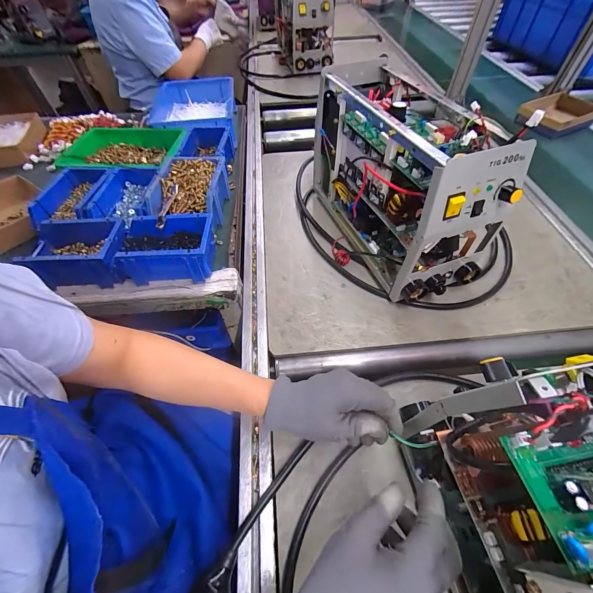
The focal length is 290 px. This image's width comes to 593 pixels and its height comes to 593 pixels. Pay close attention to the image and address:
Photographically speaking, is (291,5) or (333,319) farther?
(291,5)

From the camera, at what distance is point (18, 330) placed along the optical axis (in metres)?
0.241

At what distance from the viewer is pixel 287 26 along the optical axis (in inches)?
45.51

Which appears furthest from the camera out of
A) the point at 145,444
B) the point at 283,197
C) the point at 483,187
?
the point at 283,197

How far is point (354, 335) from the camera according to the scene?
0.470 m

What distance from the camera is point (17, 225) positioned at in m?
0.607

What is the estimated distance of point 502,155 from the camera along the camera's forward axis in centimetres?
34.2

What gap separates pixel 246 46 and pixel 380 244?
1.492 m

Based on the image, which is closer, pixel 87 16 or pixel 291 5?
pixel 291 5

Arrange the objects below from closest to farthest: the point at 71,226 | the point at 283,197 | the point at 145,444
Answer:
the point at 145,444
the point at 71,226
the point at 283,197

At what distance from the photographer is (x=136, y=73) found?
112.3 cm

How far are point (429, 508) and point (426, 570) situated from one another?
0.041m

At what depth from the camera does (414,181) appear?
39.2 centimetres

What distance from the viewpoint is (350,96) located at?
18.19 inches

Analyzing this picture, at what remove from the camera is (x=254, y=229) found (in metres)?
0.636

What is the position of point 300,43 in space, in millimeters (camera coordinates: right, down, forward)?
(14, -938, 1085)

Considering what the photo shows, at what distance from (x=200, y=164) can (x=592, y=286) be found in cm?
76.8

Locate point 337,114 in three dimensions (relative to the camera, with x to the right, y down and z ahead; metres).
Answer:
(0.072, -0.320, 0.515)

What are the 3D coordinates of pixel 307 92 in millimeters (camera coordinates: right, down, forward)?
(40, -713, 1024)

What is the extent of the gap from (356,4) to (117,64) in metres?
1.626

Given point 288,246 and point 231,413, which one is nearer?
point 231,413

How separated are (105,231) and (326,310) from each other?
0.409m

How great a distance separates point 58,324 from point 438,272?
19.26 inches
